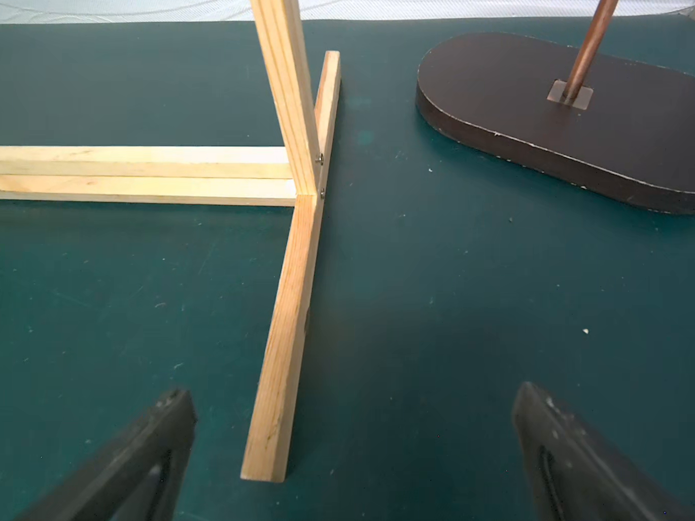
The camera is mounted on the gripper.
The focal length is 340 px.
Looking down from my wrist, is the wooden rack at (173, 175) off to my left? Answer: yes
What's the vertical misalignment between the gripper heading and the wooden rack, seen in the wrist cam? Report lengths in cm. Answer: up: 0.7 centimetres
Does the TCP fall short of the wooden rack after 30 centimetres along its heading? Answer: no
